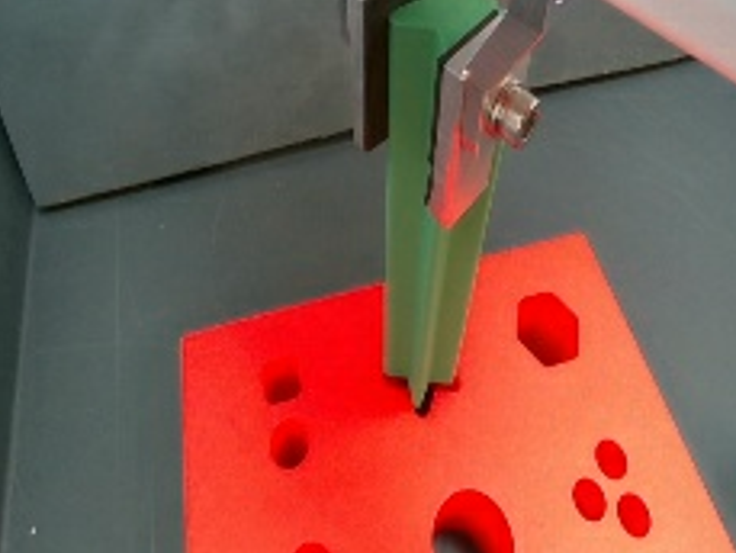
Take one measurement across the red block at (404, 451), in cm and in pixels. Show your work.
Real size ≈ 23.6 cm
Opposite edges: (184, 451), (686, 451)
Apparent size = 686 - 184 = 502 px
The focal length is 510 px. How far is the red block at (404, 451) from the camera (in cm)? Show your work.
Depth = focal length × real size / apparent size = 510 × 23.6 / 502 = 24.0 cm
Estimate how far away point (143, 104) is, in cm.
35.0
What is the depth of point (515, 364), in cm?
25.7
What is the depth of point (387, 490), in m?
0.225
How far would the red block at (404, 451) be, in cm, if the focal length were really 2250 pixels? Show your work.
Depth = focal length × real size / apparent size = 2250 × 23.6 / 502 = 105.8 cm
